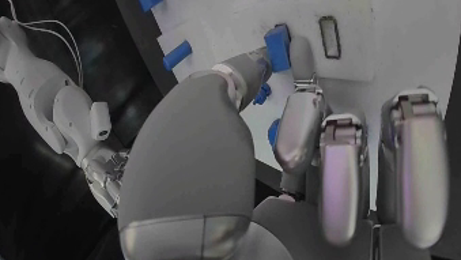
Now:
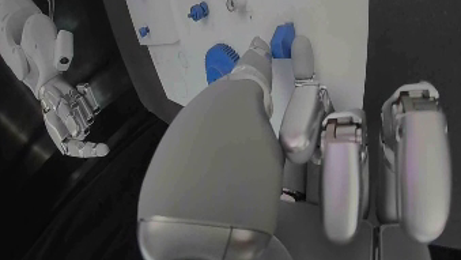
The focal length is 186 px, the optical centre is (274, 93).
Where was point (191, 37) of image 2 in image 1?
[248, 108]
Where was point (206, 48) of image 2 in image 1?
[267, 120]
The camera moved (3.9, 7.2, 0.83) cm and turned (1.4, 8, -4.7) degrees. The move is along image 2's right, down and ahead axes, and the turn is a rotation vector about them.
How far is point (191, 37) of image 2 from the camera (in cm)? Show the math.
Match in image 1: (248, 108)
Lens distortion: too large to triangulate
Depth: about 21.4 cm
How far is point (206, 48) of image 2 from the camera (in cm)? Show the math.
Match in image 1: (267, 120)
Lens distortion: too large to triangulate
Depth: about 20.9 cm
